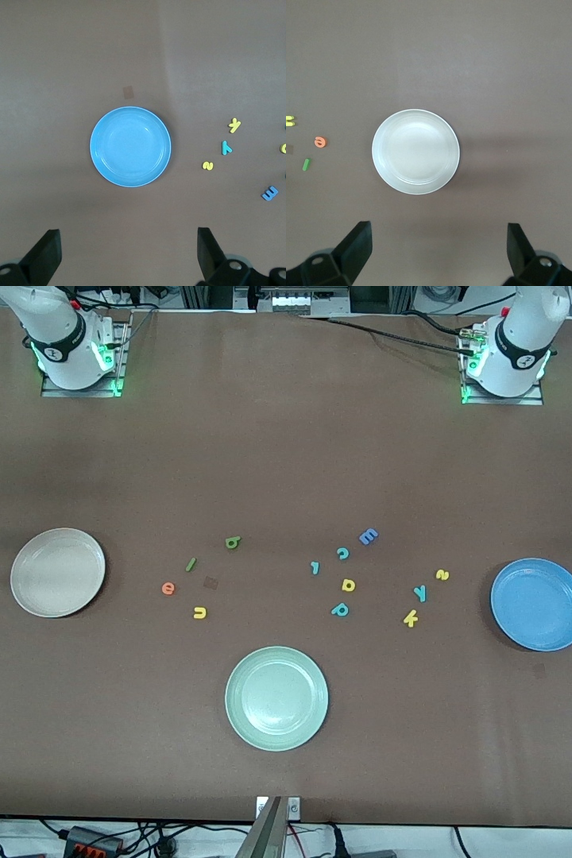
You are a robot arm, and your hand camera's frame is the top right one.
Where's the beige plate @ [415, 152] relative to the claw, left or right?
Left
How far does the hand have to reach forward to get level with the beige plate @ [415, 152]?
Around 38.1 cm
